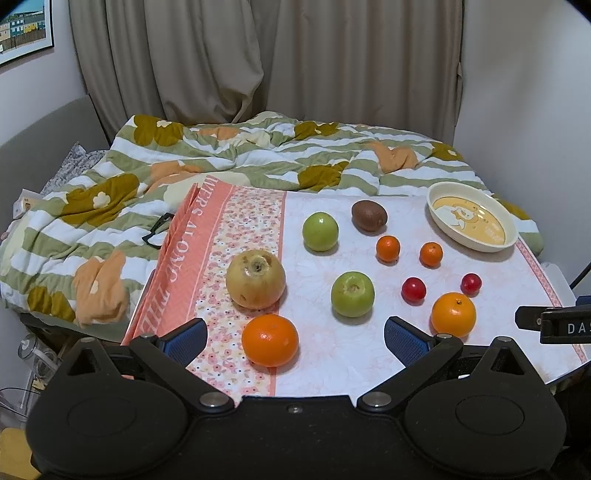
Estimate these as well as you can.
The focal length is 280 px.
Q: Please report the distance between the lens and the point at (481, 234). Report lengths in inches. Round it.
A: 17 in.
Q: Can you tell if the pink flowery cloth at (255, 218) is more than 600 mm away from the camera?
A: No.
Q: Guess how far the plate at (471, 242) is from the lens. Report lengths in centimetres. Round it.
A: 38 cm.
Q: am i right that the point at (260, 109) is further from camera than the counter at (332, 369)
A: Yes.
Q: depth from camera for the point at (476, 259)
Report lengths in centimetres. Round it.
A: 39 cm.
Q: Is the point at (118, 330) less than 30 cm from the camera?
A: No.
